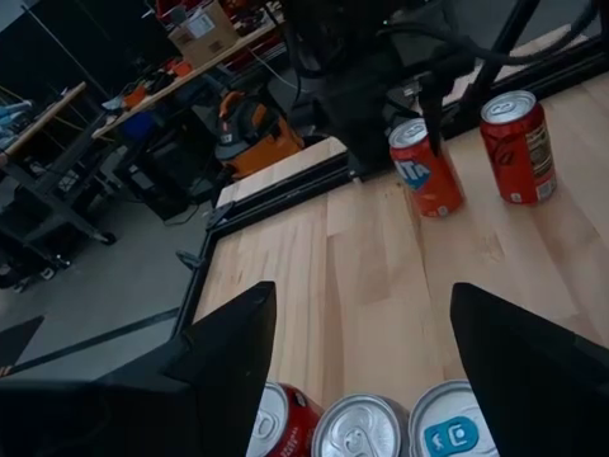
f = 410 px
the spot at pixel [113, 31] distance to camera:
167 inches
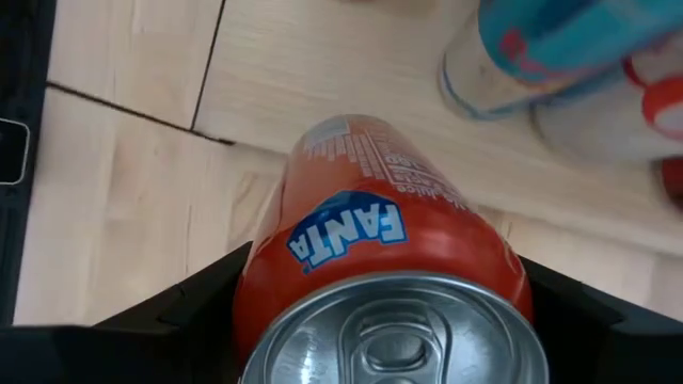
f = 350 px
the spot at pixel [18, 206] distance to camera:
10 inches
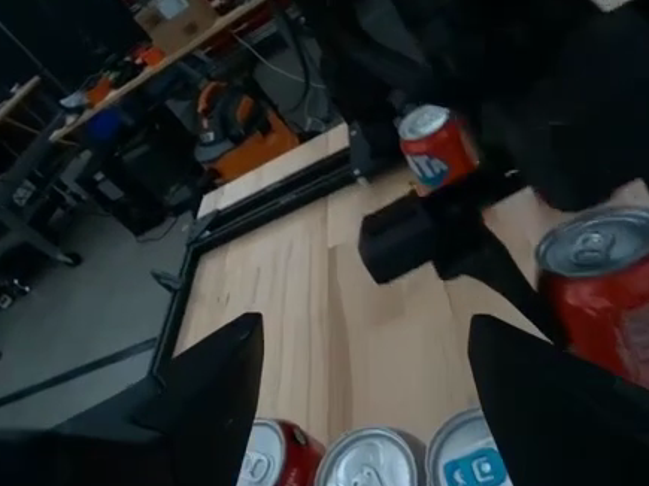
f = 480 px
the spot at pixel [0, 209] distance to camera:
130 inches
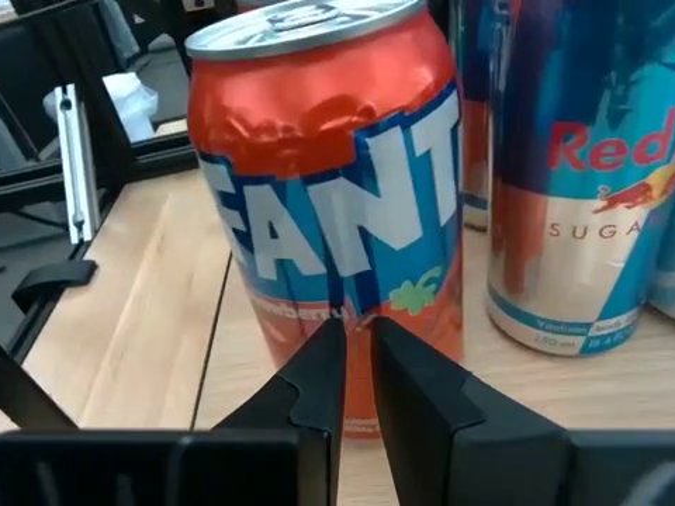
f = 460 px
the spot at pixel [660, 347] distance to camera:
6 inches
